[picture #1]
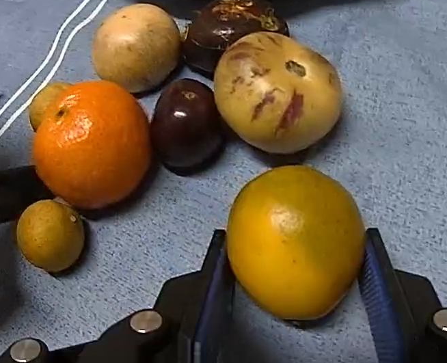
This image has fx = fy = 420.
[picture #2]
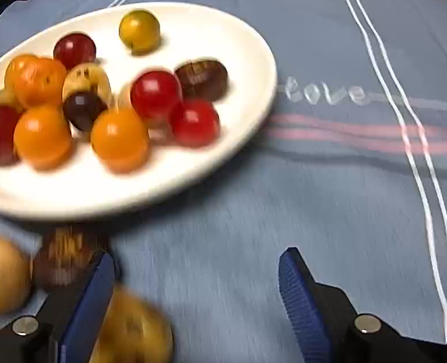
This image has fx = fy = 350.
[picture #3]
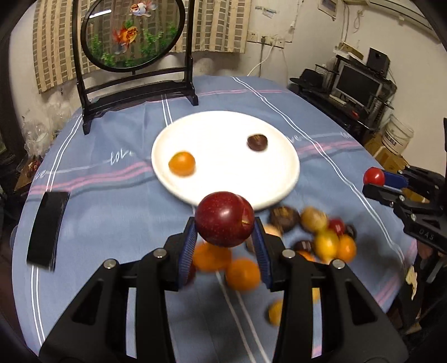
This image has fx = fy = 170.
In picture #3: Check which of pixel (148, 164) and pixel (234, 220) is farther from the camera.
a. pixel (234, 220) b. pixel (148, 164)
b
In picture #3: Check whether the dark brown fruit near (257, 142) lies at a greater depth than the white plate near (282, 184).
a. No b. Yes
b
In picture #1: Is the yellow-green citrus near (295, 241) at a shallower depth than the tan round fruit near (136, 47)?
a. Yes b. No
a
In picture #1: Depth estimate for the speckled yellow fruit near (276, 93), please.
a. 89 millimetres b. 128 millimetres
b
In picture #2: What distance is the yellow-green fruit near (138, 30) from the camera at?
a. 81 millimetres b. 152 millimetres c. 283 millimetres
c
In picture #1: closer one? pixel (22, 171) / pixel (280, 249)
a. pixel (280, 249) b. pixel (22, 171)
a
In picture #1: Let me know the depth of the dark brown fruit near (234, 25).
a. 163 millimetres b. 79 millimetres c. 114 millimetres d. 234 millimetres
a
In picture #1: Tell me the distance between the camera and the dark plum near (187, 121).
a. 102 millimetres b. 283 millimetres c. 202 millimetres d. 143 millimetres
d
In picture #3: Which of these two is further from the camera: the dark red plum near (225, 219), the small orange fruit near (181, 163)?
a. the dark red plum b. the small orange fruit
b
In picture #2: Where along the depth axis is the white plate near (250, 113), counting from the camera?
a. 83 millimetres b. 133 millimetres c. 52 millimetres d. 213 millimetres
d
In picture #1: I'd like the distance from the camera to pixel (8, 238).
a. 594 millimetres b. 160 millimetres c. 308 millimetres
b
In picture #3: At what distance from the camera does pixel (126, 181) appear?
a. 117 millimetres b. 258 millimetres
b
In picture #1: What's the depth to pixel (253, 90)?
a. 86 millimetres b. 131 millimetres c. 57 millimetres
b
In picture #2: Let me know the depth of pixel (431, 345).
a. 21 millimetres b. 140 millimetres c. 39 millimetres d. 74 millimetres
d
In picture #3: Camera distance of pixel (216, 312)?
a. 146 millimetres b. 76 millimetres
a
